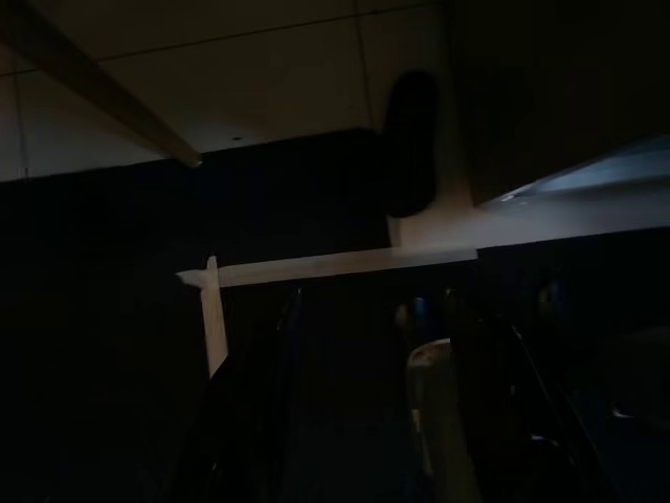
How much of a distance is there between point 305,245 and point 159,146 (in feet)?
0.89

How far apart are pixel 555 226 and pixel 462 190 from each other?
16.3 cm

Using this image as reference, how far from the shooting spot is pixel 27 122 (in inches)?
29.98

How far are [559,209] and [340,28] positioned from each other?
0.47 meters

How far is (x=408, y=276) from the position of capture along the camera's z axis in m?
0.71

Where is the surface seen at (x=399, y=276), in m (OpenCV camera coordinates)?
(0.101, 0.044, 0.711)

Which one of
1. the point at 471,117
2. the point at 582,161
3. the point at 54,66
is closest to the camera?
the point at 582,161

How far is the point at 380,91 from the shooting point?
28.38 inches

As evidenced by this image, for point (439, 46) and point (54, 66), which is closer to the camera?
point (54, 66)

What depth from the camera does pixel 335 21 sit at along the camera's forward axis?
2.382 ft

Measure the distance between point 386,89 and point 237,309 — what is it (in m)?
0.45

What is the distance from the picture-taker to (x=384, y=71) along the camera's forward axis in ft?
2.37

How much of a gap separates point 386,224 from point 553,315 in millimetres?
309

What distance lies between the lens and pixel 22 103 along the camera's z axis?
0.76 metres

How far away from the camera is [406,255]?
2.334 feet

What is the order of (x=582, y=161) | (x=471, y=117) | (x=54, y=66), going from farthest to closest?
(x=471, y=117) > (x=54, y=66) > (x=582, y=161)

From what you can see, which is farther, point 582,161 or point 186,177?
point 186,177

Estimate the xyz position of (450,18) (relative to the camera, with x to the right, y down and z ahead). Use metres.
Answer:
(0.171, -0.352, 0.650)

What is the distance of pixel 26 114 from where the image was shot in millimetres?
762

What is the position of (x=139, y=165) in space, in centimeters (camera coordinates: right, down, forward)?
(-34.4, -14.7, 74.0)

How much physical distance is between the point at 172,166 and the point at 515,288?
0.61 metres

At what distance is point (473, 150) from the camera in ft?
2.12
